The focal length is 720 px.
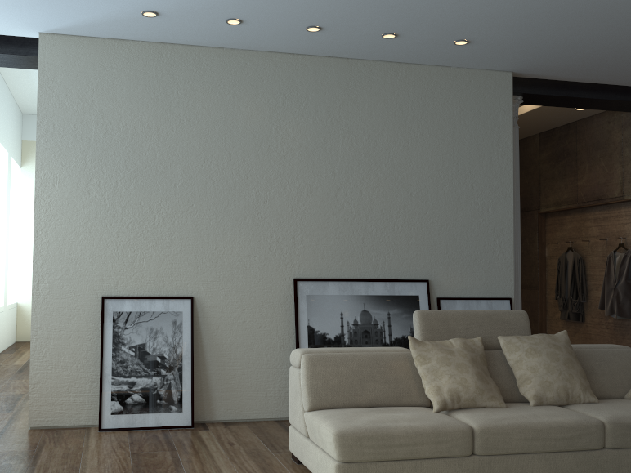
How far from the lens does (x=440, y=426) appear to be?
12.6 feet

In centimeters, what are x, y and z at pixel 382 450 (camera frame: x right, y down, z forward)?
(34, 109, 370)

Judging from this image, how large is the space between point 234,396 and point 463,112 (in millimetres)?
3122

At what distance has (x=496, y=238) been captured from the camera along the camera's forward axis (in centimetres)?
643

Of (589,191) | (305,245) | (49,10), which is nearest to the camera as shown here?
(49,10)

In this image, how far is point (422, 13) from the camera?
5113 mm

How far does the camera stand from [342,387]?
4.23m

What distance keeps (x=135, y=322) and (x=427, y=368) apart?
7.77ft

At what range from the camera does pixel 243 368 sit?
5748 millimetres

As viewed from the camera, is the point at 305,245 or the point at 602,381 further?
the point at 305,245

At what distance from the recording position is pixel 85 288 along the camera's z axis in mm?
5445

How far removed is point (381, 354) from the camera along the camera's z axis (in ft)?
14.6

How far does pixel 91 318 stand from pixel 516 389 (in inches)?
122

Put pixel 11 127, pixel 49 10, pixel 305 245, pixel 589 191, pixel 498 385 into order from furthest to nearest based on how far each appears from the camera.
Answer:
pixel 11 127 → pixel 589 191 → pixel 305 245 → pixel 49 10 → pixel 498 385

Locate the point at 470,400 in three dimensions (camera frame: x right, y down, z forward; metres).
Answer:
(0.89, 0.95, 4.22)

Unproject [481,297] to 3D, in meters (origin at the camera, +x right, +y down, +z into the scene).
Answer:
(1.43, 0.53, 6.33)

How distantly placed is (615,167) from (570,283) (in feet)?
4.83

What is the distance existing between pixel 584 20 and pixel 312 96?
2.12 metres

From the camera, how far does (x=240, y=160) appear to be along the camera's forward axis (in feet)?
19.1

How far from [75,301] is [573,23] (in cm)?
421

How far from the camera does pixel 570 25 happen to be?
538 cm

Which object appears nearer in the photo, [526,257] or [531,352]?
[531,352]

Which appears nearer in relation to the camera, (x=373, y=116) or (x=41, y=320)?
(x=41, y=320)
